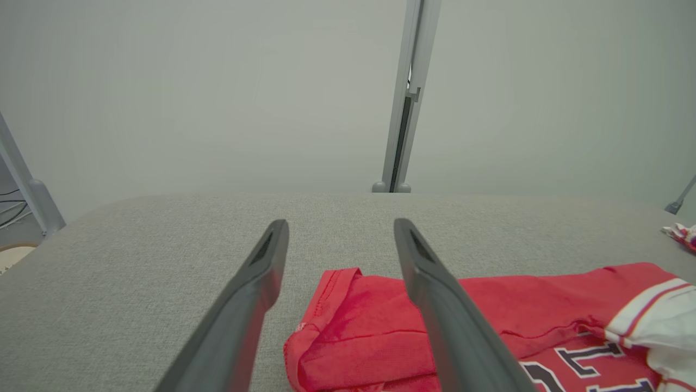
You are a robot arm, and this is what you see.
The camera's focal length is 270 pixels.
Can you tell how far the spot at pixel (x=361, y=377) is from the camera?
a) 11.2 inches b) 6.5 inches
b) 6.5 inches
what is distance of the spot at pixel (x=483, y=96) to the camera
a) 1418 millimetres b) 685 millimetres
b) 685 millimetres
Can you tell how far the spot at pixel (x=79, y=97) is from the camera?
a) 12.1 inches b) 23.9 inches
b) 23.9 inches
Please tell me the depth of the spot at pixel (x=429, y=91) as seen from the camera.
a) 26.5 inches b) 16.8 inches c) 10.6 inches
a) 26.5 inches
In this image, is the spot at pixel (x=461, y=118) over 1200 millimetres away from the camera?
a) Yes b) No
b) No
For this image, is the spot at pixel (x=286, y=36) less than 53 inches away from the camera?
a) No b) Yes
b) Yes
